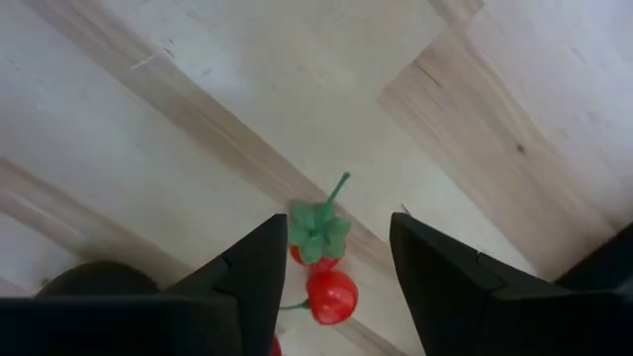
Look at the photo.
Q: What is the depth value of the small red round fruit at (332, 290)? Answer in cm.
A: 15.1
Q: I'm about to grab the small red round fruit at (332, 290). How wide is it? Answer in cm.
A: 2.4
